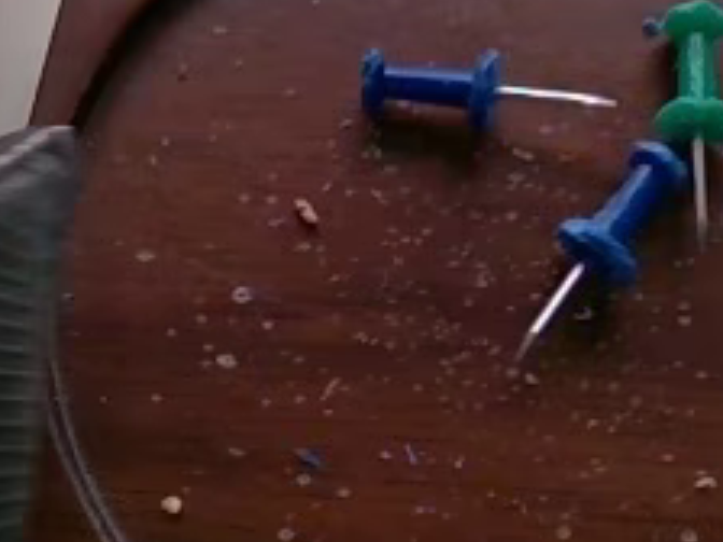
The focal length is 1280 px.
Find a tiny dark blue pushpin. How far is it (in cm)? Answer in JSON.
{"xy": [595, 243], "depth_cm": 11.3}
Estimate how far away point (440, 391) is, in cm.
11.3
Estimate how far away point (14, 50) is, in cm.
12.6
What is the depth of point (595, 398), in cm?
11.1
